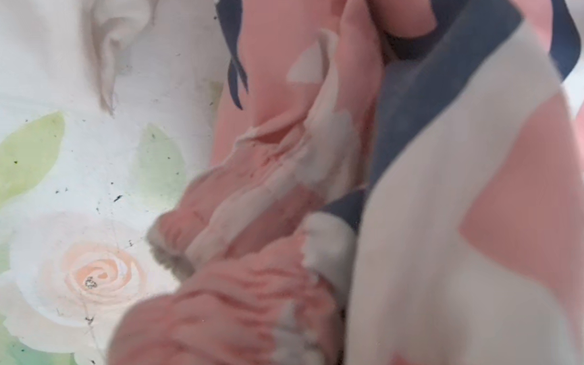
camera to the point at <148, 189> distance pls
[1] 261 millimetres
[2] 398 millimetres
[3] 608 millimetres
1

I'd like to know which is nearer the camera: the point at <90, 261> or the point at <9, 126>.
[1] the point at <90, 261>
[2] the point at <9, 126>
2

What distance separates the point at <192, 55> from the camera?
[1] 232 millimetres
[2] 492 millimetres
1

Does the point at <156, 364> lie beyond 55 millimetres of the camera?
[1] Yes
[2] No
1

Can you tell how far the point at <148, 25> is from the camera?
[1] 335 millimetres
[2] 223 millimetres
2

